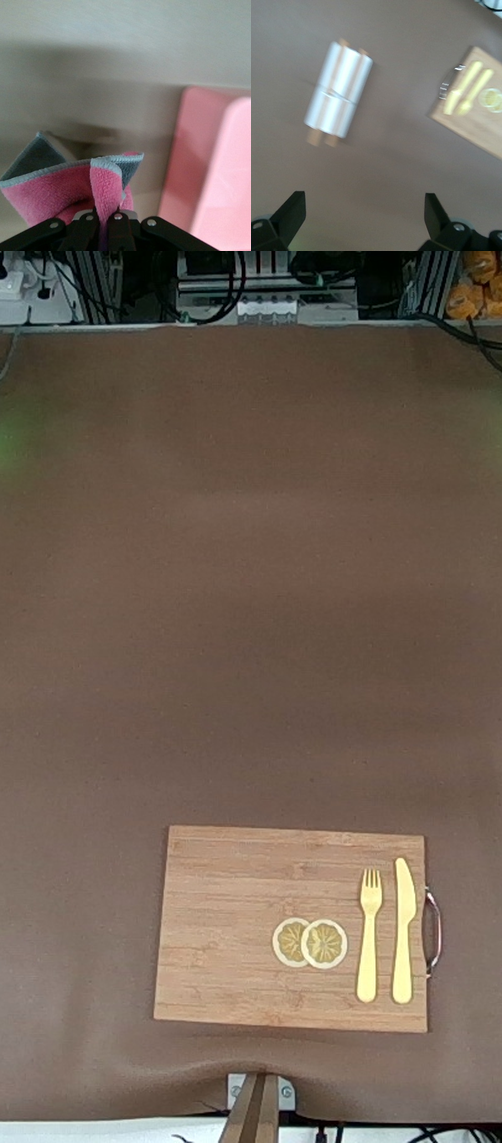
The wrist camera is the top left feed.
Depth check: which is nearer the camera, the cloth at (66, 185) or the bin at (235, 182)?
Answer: cloth
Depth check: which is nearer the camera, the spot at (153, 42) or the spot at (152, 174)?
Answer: spot at (153, 42)
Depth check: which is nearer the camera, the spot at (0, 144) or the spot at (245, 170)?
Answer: spot at (0, 144)
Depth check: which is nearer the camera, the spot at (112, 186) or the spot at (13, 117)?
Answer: spot at (112, 186)
